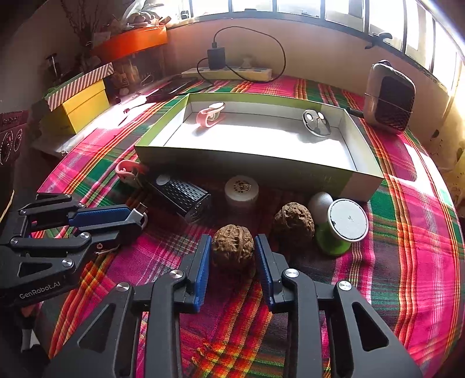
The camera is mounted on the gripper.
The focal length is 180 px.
Operator: If you covered the left half of this photo with your hand, would most of the white ball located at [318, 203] still be visible? Answer in JSON.
Robot: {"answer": "yes"}
Operator: Rotate this picture by 180°. Which side is the walnut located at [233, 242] on relative to the white ball, right or left? Answer in JSON.
Robot: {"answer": "right"}
Operator: Does nudging the walnut toward the right edge of the picture mean closing in on the white round cap located at [348, 219] sideways? Answer in JSON.
Robot: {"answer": "yes"}
Operator: If this photo were rotated 180 degrees, would the white round cap located at [348, 219] end up left of centre? Answer in JSON.
Robot: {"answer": "yes"}
